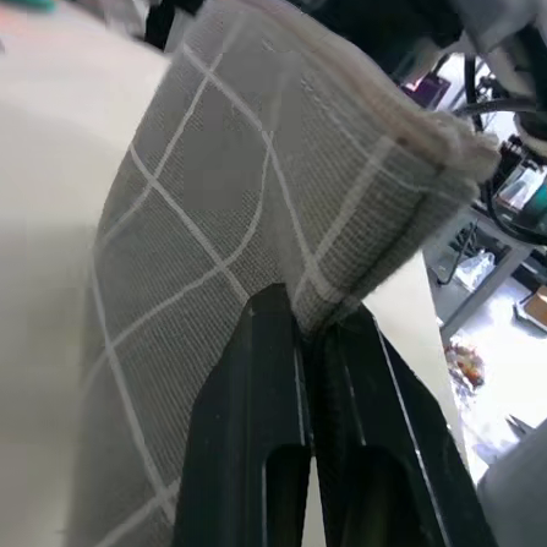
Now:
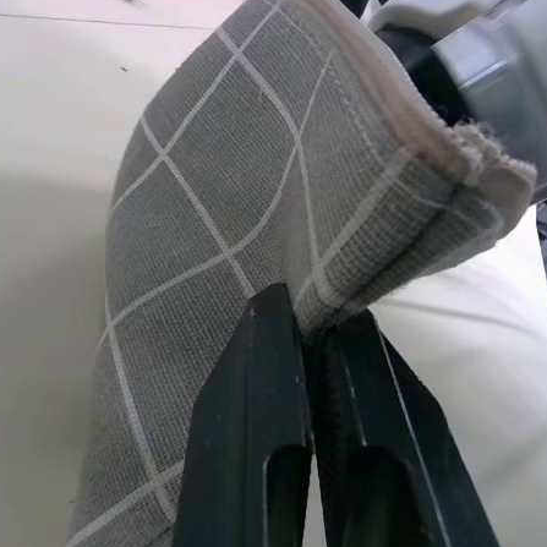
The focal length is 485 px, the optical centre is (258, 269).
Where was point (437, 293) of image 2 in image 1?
hidden
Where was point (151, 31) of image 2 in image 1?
[14, 80]
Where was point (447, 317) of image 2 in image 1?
hidden
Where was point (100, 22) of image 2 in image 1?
out of view
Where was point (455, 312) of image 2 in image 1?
hidden
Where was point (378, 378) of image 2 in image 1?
on the gripper
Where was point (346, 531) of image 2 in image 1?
on the gripper
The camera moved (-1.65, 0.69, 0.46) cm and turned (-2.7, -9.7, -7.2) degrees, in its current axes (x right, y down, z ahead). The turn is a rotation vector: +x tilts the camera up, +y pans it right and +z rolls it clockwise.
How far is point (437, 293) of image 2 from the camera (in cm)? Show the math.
Same point in image 1: hidden, so can't triangulate
Depth by eye ~ 28.0 cm
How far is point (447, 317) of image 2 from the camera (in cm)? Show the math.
Same point in image 1: hidden, so can't triangulate
Depth by eye ~ 26.5 cm
